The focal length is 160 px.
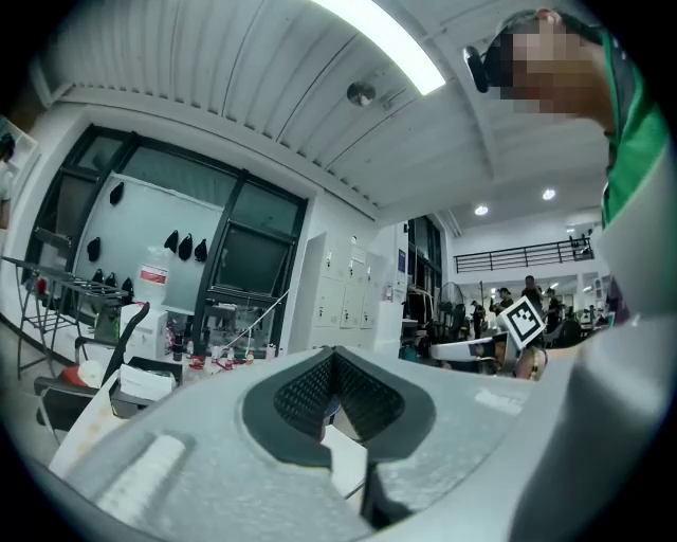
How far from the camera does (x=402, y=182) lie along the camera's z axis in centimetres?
203.9

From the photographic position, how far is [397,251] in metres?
3.155

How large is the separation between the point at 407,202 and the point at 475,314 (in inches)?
206.10

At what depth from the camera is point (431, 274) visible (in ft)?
16.637

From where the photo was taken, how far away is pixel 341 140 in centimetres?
155.9

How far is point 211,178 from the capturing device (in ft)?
5.098

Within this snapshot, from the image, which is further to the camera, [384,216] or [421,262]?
[421,262]

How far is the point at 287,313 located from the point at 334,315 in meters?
0.656

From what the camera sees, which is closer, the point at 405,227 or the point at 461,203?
the point at 461,203

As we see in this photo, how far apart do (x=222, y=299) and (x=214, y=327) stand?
1.293 ft

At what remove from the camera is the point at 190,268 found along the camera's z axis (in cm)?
136.7

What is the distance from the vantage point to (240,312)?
1.706 meters

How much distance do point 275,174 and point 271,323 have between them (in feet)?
6.503

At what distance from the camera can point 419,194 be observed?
2174 mm

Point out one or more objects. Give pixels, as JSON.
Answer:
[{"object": "notebook", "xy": [347, 466]}]

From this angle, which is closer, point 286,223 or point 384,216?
point 286,223

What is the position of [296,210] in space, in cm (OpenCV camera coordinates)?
(-61.1, -89.7, 233.5)

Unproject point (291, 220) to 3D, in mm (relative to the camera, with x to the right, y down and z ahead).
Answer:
(-674, -714, 2287)
